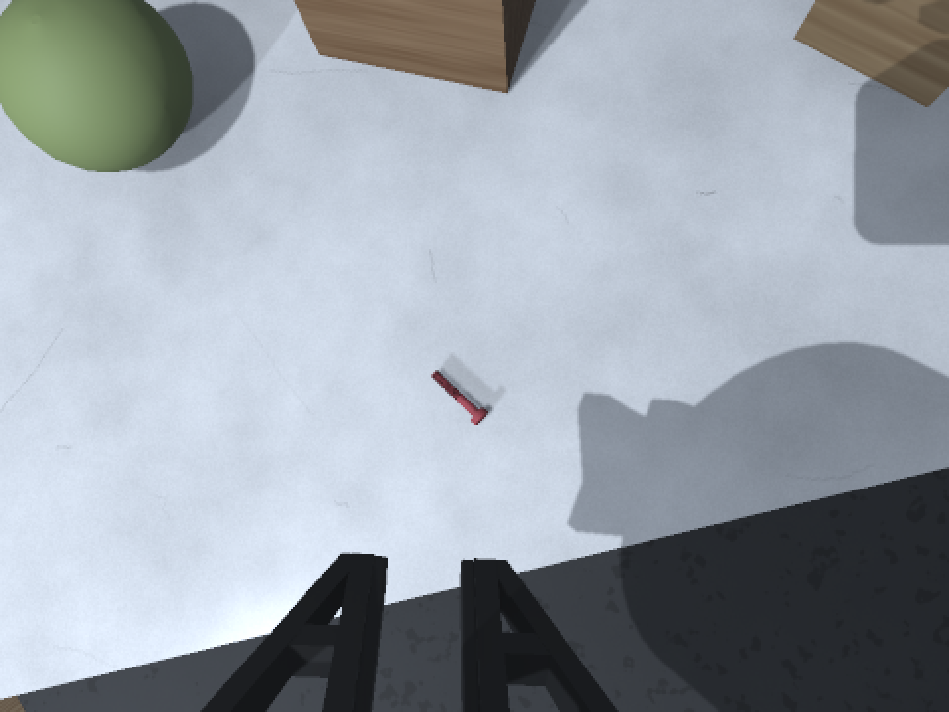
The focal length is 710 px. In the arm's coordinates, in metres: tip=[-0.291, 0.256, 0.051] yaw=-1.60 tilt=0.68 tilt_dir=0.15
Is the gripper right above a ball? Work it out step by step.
Ball: pixel (91, 80)
Where the gripper would land if lowered straight down: (473, 534)
Offset right in the image ≈ -0.108 m
Offset up in the image ≈ 0.120 m
Image right, in the arm's axes = (cos(yaw), sin(yaw)) = (cos(-1.60), sin(-1.60)) = (-0.029, -1.000)
Image up, in the arm's axes = (-sin(yaw), cos(yaw)) = (1.000, -0.029)
Move = offset right · image right + offset up · image up = -0.108 · (-0.029, -1.000) + 0.120 · (1.000, -0.029) = (0.123, 0.105) m
New position = tip + move = (-0.291, 0.256) + (0.123, 0.105) = (-0.168, 0.361) m
Distance to move = √(0.123² + 0.105²) = 0.162 m
Lined up (within 0.02 m)? 0.162 ≥ 0.02, so no
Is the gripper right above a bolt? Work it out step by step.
Bolt: pixel (459, 398)
Where the gripper would land if lowered straight down: (473, 534)
Offset right in the image ≈ -0.005 m
Offset up in the image ≈ 0.040 m
Image right, in the arm's axes = (cos(yaw), sin(yaw)) = (cos(-1.60), sin(-1.60)) = (-0.029, -1.000)
Image up, in the arm's axes = (-sin(yaw), cos(yaw)) = (1.000, -0.029)
Move = offset right · image right + offset up · image up = -0.005 · (-0.029, -1.000) + 0.040 · (1.000, -0.029) = (0.040, 0.004) m
New position = tip + move = (-0.291, 0.256) + (0.040, 0.004) = (-0.251, 0.260) m
Distance to move = √(0.040² + 0.004²) = 0.040 m
Lined up (within 0.02 m)? 0.040 ≥ 0.02, so no
